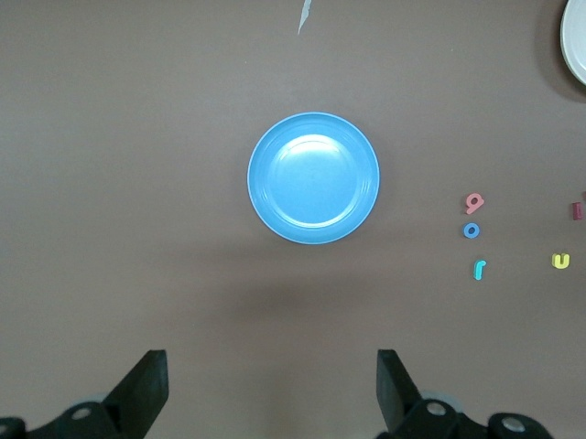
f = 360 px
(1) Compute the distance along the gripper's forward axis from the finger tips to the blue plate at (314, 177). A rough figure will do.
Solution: About 40 centimetres.
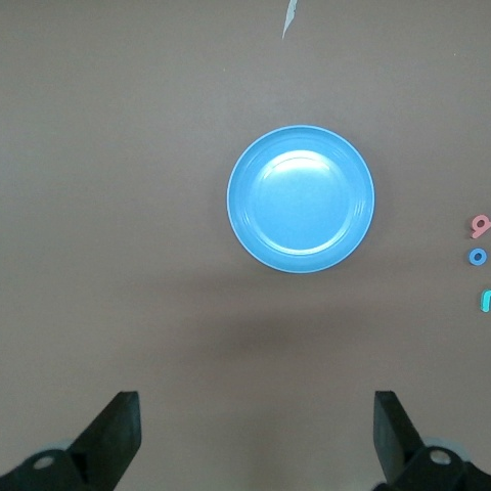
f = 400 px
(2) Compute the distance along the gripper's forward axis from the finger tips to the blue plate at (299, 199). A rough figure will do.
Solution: About 40 centimetres.
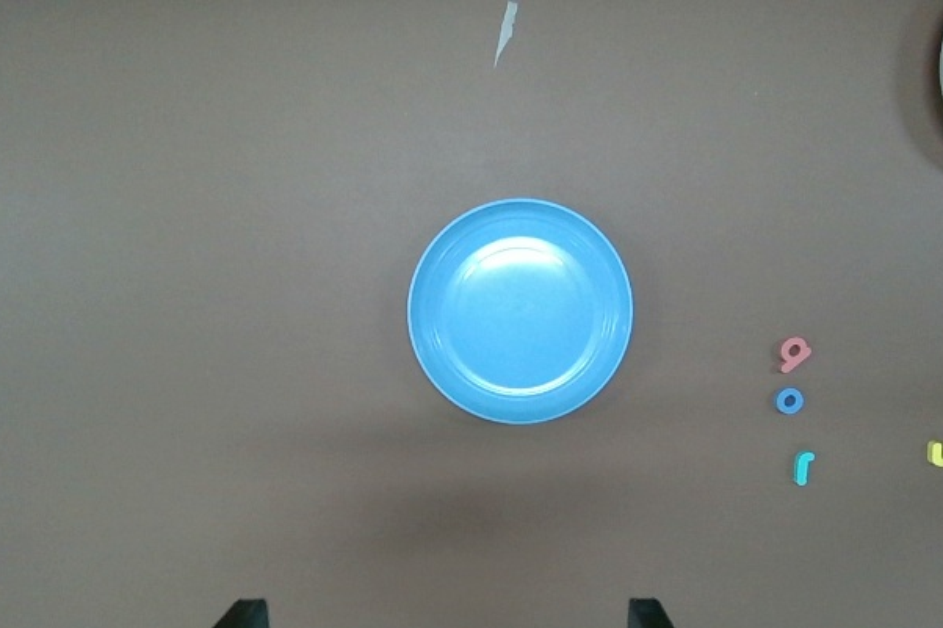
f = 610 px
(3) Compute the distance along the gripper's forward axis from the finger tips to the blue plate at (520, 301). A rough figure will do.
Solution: About 40 centimetres.
